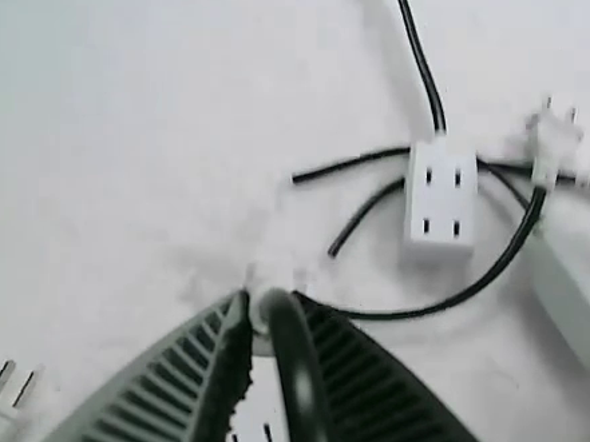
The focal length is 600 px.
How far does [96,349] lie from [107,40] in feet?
0.579

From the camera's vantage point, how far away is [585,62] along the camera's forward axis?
0.287 m

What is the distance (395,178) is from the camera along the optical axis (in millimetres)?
276

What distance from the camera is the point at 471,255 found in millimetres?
243

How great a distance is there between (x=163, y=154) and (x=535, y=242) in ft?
0.579

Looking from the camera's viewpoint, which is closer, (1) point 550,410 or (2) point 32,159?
(1) point 550,410

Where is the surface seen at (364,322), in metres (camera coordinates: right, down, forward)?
(0.029, 0.042, 0.250)

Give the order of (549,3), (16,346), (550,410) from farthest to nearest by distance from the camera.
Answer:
(549,3) → (16,346) → (550,410)

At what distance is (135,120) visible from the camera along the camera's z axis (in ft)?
1.021

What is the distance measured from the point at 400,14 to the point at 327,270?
0.148 metres

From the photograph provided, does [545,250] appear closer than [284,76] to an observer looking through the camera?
Yes

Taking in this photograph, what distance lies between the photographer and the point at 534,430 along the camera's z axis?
0.225 m

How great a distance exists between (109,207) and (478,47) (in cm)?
19.8

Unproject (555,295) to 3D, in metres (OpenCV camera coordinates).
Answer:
(0.098, 0.028, 0.228)

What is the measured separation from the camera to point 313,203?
0.908 feet

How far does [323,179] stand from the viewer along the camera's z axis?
0.923 feet

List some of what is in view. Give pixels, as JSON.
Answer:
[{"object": "black cable", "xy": [293, 379]}]

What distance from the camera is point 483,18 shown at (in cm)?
30.7
